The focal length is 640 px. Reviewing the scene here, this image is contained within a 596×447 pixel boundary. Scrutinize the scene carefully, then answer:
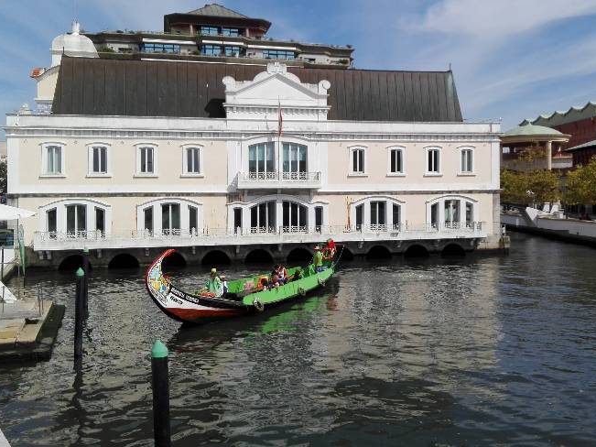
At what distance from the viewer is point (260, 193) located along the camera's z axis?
48.1 m

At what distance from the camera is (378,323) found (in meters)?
27.0

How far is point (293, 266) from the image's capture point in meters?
46.1

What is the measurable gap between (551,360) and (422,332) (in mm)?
5461

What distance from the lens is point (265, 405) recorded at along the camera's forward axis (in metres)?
17.5

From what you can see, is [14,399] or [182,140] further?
[182,140]

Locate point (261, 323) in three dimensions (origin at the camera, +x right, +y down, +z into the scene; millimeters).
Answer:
(-1558, 4292, 27506)

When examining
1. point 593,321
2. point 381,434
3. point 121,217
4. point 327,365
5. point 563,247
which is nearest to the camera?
point 381,434

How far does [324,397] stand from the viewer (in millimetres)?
18001

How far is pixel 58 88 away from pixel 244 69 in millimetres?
14480

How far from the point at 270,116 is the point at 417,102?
13.4 metres

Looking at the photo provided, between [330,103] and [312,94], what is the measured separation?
360cm

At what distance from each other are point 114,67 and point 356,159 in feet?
65.5

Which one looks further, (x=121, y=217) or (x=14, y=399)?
(x=121, y=217)

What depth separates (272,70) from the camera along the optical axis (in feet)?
157

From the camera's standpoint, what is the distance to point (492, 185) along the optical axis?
51200 mm

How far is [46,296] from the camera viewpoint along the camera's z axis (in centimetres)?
3409

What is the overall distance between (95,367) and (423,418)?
10.9 meters

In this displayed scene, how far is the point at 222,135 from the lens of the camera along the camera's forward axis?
156 ft

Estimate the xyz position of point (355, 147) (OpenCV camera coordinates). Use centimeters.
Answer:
(449, -594, 4952)

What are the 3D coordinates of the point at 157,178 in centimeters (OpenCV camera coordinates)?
(-1017, -328, 4686)

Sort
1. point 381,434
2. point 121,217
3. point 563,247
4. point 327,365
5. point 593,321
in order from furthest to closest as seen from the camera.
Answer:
point 563,247
point 121,217
point 593,321
point 327,365
point 381,434

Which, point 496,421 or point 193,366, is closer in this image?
point 496,421
